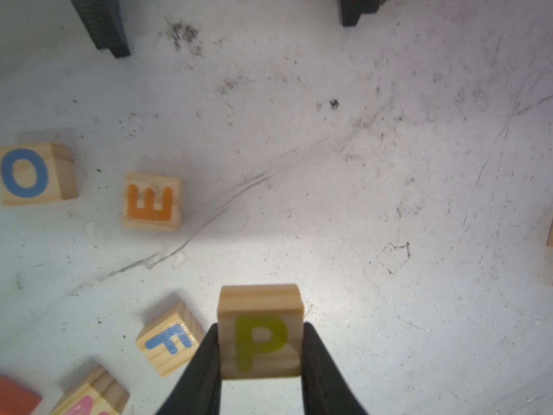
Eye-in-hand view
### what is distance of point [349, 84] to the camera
6.0 inches.

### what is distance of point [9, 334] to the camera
5.4 inches.

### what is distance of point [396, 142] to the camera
6.5 inches.

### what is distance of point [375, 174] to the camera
6.5 inches.

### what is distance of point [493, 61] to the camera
6.6 inches.

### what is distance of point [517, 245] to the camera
7.5 inches.

